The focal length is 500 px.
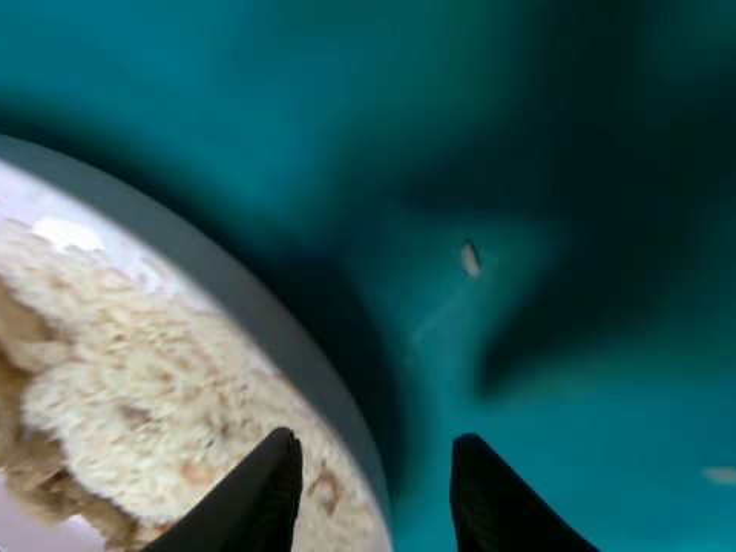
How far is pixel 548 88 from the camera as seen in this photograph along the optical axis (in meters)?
0.071

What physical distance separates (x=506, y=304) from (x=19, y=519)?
0.190 m

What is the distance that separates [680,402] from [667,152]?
0.049 m

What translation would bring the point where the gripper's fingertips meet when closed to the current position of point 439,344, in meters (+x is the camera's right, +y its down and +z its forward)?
(0.014, -0.020, 0.006)

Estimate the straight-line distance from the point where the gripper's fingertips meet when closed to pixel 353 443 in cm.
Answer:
0.8

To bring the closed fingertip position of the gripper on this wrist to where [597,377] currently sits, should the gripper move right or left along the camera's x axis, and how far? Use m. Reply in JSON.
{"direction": "right", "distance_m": 0.043}

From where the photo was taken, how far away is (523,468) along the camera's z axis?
4.45 inches

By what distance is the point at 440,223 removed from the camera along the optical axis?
0.286ft

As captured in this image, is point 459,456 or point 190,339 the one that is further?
point 190,339

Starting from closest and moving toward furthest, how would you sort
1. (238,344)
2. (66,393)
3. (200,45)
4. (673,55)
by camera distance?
(673,55)
(200,45)
(238,344)
(66,393)

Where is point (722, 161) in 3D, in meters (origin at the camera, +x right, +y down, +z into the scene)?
(0.050, -0.016, 0.069)

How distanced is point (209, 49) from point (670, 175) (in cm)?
7.6

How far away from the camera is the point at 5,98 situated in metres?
0.104

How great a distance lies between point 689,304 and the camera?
8.1 cm

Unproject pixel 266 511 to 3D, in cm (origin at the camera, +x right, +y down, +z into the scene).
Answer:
(-1.5, 3.4, 7.1)

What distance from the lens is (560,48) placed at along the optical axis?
2.66 inches

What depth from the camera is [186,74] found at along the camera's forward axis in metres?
0.088

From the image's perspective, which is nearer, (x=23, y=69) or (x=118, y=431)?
(x=23, y=69)

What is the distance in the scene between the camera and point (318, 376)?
10.2 centimetres

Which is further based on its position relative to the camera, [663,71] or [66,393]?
[66,393]

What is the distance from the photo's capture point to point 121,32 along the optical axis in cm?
8.8

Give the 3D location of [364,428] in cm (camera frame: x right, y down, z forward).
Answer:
(-0.1, 3.3, 10.9)

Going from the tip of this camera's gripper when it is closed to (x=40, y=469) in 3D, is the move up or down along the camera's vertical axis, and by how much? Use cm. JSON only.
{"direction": "down", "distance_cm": 2.6}

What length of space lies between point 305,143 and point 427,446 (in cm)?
7.6

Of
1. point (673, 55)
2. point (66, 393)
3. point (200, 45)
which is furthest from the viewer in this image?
point (66, 393)

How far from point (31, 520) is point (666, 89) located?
0.224 m
